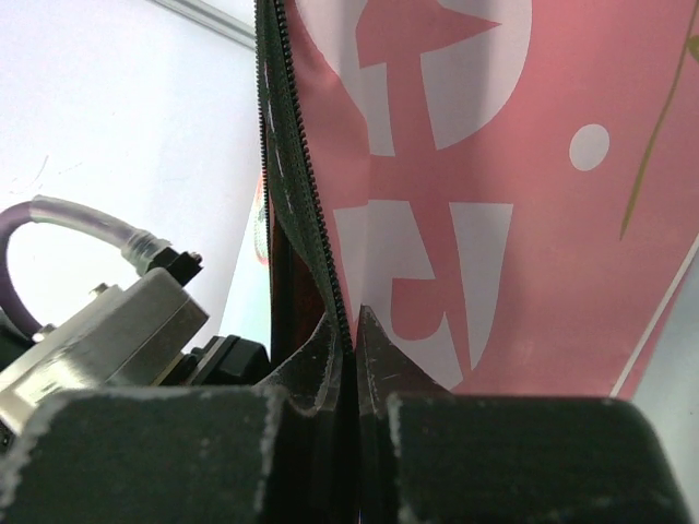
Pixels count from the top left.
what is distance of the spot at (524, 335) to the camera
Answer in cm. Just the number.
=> 24.5
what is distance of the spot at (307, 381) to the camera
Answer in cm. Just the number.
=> 8.3
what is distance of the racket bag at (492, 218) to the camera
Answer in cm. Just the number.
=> 26.0
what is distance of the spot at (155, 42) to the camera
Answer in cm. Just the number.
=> 72.4
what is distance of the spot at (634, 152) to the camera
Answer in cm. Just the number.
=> 22.3
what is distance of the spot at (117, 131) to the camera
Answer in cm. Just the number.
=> 72.0
